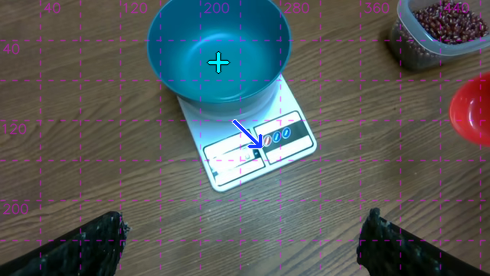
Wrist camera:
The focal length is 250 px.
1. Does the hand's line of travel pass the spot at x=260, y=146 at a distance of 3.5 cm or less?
no
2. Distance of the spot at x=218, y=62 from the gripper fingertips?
approx 29.0 cm
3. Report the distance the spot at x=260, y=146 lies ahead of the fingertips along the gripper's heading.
The spot at x=260, y=146 is 22.3 cm ahead.
